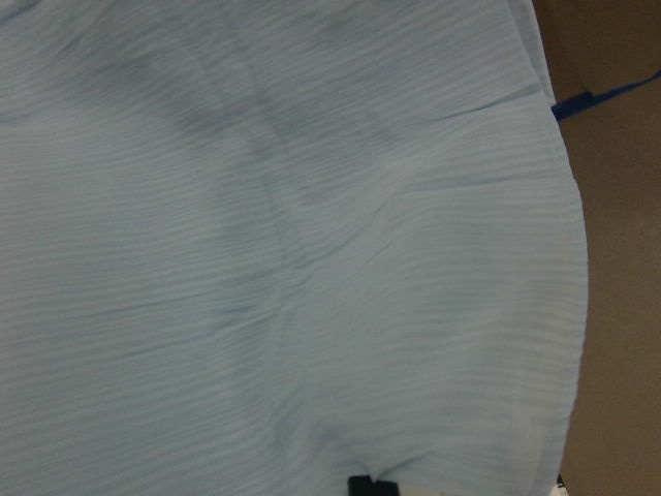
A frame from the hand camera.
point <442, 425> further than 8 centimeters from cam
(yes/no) Yes.
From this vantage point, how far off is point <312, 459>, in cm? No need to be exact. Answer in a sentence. Point <312, 459> appears at a camera distance of 21 centimeters.
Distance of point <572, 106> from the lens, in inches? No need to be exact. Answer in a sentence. Looking through the camera, point <572, 106> is about 11 inches away.
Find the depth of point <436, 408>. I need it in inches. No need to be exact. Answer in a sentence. From the viewpoint of this photo, point <436, 408> is 7 inches away.
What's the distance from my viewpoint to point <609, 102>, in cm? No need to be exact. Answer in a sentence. Relative to the camera, point <609, 102> sits at a depth of 28 centimeters.
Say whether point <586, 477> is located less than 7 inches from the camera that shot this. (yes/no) No.
